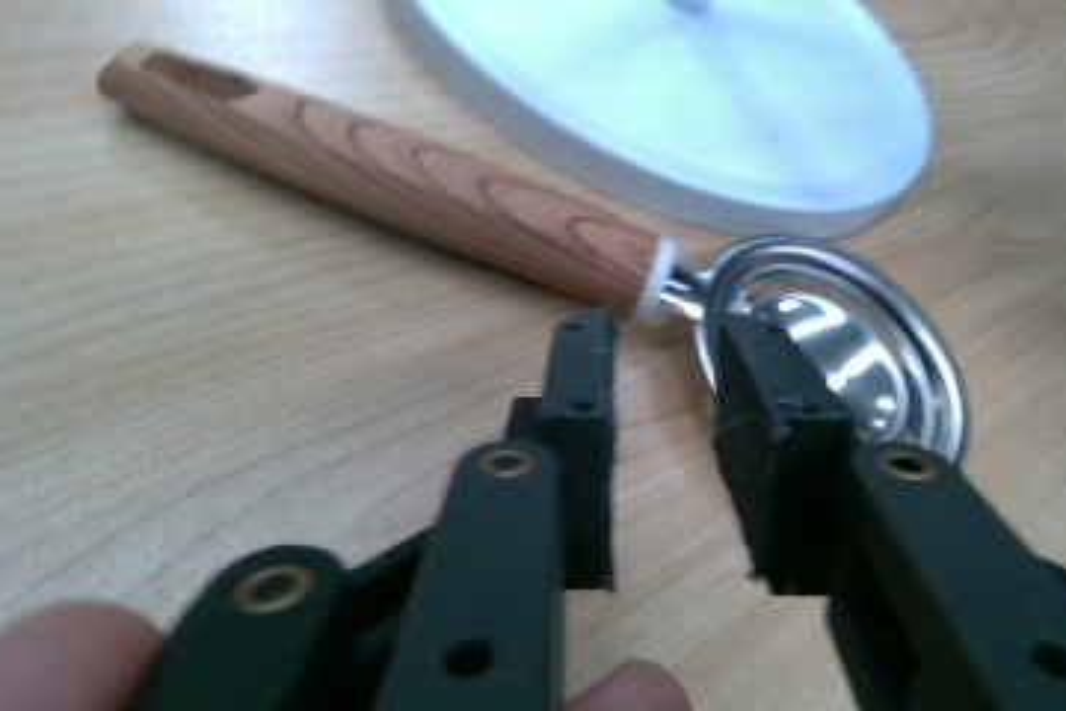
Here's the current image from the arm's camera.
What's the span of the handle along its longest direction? I'd guess 117 millimetres.
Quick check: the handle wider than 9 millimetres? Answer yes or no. Yes
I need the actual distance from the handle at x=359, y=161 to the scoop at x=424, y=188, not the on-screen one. About 14 millimetres.
